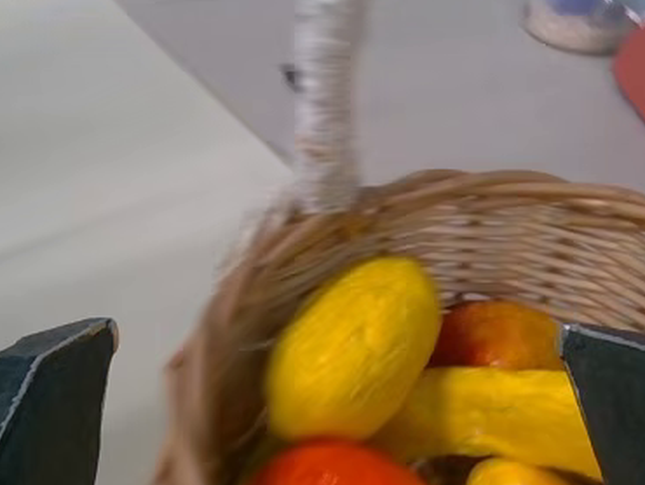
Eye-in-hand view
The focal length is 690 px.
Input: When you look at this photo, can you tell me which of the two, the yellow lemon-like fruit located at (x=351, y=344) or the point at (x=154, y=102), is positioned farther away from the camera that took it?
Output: the point at (x=154, y=102)
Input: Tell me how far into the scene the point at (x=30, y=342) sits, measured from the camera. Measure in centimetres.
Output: Around 8.3 centimetres.
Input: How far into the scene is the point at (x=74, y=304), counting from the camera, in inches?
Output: 12.2 inches.
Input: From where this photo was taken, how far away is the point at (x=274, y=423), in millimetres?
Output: It's 207 millimetres away.
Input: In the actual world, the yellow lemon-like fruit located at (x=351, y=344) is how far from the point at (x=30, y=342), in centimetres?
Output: Looks like 13.4 centimetres.
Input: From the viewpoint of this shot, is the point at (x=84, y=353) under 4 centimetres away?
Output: nope
